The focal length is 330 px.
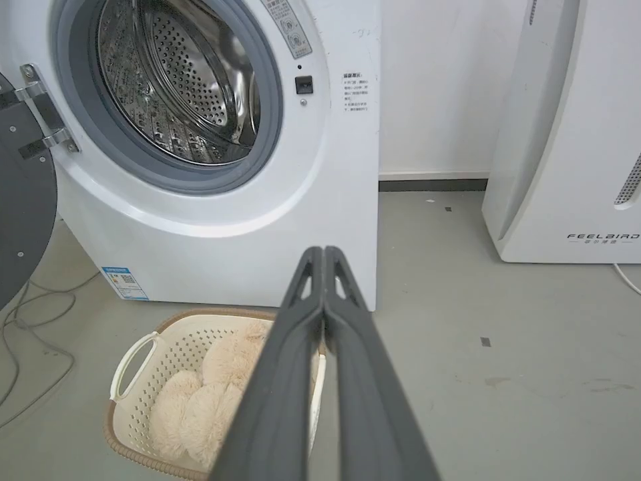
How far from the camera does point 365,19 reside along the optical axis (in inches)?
14.17

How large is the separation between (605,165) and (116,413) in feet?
2.958

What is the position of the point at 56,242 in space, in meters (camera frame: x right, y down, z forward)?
(-0.884, 0.008, 1.073)

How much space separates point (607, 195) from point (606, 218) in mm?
64

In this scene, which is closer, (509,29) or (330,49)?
(330,49)

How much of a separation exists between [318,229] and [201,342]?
301 millimetres

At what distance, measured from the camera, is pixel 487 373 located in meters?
0.609

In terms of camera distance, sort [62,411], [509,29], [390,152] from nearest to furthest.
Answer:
[62,411], [509,29], [390,152]

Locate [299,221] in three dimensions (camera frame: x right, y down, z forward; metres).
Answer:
(-0.036, -0.033, 0.558)

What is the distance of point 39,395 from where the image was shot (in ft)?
2.147

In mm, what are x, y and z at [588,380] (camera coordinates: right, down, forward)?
(478, 250, 575)

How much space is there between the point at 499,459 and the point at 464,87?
81.5cm

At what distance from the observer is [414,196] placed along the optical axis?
1.057 m

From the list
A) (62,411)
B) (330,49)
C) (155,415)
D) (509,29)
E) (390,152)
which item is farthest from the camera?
(390,152)

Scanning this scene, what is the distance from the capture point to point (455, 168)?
0.994m

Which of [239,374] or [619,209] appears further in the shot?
[619,209]

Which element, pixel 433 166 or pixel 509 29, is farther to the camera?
pixel 433 166

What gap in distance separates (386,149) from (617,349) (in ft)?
2.316

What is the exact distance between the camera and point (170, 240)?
0.630 metres

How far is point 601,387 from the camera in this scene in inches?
22.16

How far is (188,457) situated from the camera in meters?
0.469

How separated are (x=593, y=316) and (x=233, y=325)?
0.720m

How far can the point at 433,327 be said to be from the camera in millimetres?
692
